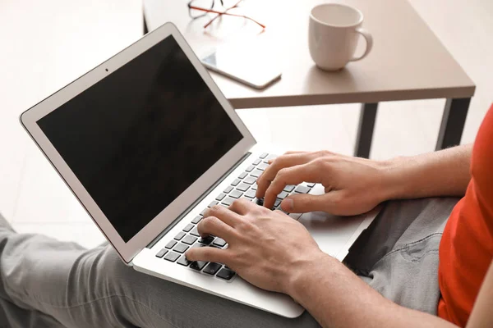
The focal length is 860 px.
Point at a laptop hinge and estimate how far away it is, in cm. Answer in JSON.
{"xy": [197, 201], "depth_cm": 109.2}
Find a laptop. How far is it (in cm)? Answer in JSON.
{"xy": [166, 163], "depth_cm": 106.8}
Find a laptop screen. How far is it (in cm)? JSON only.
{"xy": [142, 135], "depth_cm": 105.4}
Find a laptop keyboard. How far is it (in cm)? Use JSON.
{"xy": [223, 199], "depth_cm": 109.3}
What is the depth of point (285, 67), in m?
1.256
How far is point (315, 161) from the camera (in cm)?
104.0
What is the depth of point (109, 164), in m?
1.009
